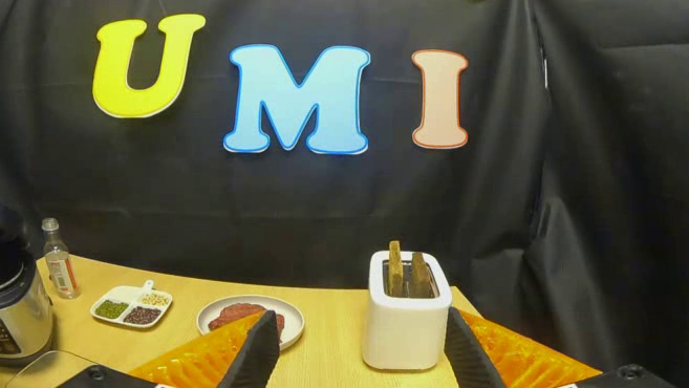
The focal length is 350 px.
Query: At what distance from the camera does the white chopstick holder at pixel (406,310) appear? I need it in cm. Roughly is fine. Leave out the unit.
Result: 43
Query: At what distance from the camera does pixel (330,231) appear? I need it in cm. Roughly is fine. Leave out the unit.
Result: 90
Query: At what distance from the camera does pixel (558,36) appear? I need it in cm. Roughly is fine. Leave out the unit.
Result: 76
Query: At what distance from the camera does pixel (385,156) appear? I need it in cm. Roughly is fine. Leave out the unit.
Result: 89
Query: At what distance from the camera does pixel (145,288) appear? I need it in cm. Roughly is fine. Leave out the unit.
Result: 65
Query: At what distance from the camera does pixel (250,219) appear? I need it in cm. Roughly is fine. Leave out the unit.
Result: 86
